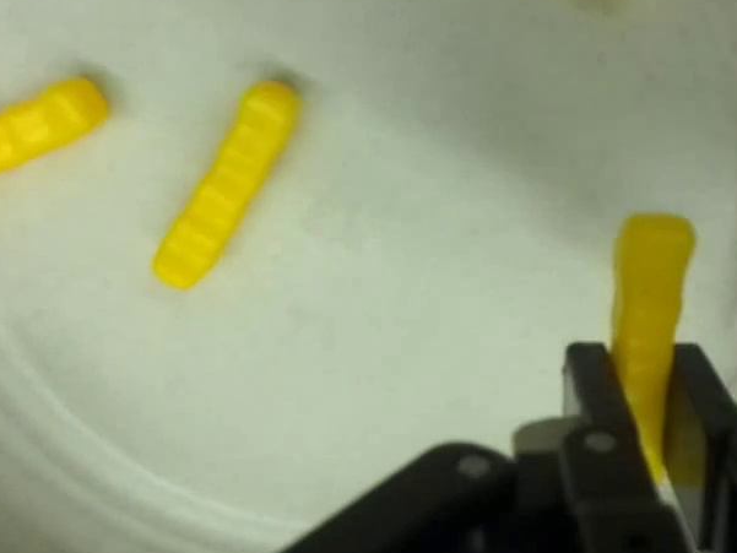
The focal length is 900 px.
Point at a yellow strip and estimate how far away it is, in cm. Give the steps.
Position in the image: (206, 223)
Opposite edges: (171, 286), (285, 85)
Span in the image = √((285 − 171)² + (286 − 85)²) = 231 px
Actual span ≈ 5.5 cm
Depth = focal length × actual span ÷ span in the image = 900 × 5.5 ÷ 231 = 21.4 cm
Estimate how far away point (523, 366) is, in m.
0.227
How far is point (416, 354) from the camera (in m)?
0.226
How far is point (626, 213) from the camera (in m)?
0.212
